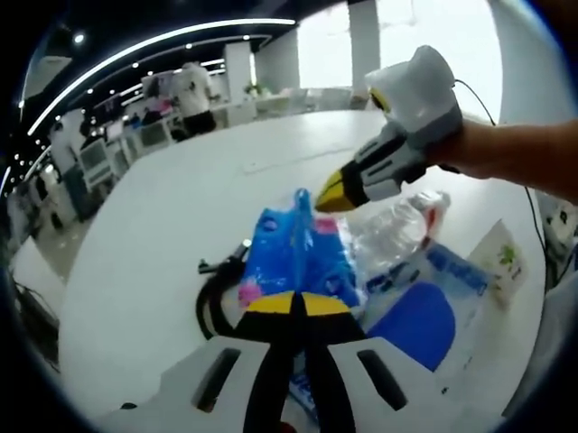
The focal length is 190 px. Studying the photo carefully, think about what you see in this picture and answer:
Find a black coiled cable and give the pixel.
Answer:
(212, 302)

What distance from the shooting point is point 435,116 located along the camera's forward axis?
9.7 cm

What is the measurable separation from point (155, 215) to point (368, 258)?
0.35 meters

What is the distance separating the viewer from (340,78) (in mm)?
2837

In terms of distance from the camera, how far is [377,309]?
0.14 m

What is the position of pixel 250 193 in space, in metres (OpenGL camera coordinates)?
(-0.078, 0.032, -0.319)

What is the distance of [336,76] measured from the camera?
2.88 meters

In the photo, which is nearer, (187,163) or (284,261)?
(284,261)

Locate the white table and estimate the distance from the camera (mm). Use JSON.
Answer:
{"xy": [172, 225], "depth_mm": 259}

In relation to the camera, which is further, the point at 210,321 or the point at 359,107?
the point at 359,107

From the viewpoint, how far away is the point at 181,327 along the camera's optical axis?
0.440ft

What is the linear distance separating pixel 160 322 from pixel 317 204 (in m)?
0.22

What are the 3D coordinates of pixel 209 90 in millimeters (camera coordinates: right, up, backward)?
(-1160, 1605, -1968)

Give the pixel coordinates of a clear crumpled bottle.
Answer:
(397, 230)

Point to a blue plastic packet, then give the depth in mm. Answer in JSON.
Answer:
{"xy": [302, 258], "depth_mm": 144}

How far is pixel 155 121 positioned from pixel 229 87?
364.6 cm

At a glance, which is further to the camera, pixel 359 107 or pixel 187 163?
pixel 359 107

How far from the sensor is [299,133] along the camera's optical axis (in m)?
0.62

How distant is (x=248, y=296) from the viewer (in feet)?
0.45

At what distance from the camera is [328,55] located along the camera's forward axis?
2750 mm

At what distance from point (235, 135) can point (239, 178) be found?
408mm
